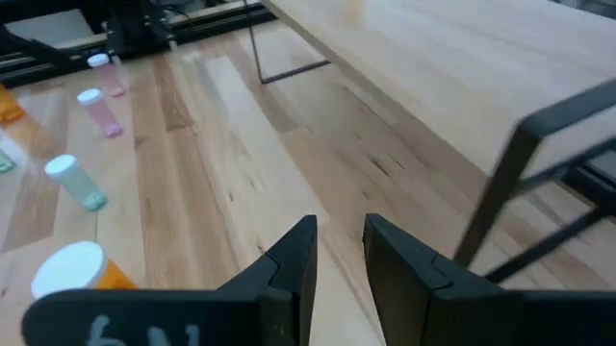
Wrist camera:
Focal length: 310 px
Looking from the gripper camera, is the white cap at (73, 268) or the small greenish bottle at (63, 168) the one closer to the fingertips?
the white cap
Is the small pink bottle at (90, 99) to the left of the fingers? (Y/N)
Y
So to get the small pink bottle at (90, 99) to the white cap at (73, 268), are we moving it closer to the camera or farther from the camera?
closer
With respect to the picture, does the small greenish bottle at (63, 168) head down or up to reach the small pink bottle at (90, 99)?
up
